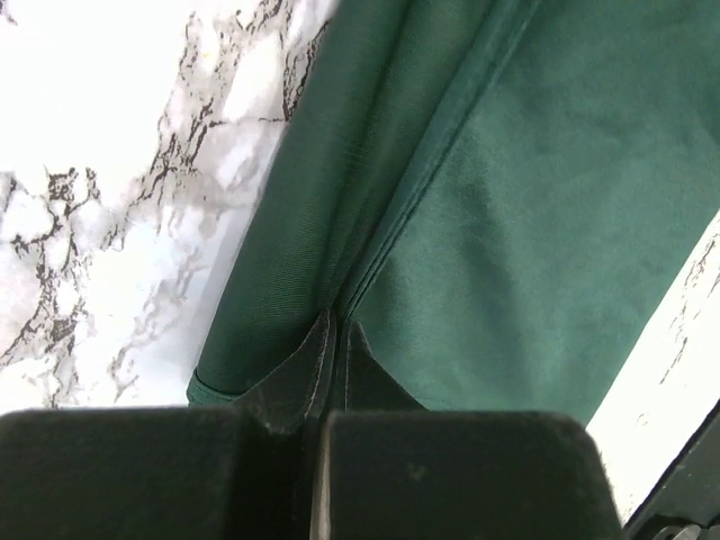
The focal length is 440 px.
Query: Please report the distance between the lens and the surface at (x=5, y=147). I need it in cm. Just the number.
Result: 10.5
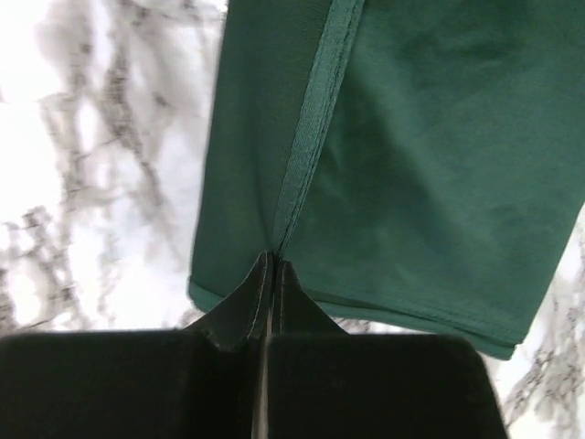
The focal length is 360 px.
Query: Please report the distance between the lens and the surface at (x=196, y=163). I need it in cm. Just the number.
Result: 16.8
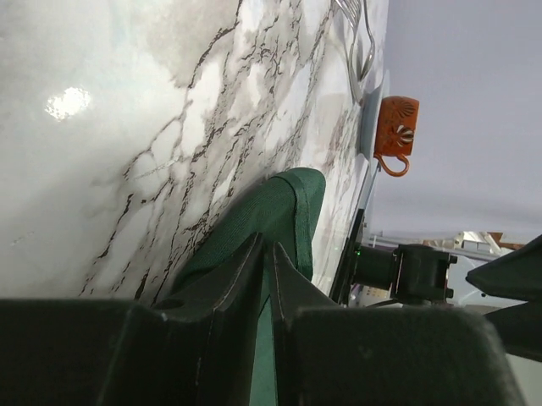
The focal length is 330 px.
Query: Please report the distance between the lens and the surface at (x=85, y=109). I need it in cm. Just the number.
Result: 6.7
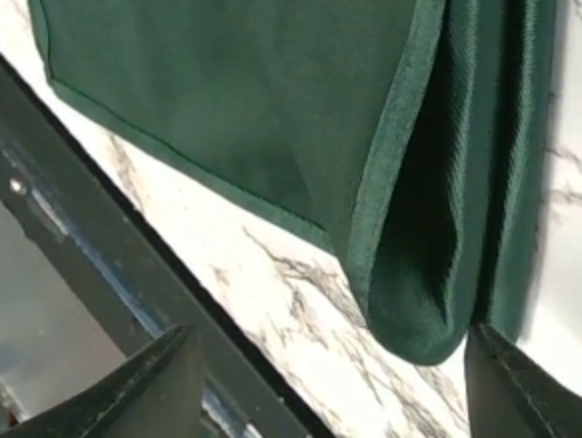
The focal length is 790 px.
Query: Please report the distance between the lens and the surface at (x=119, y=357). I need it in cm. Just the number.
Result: 49.1
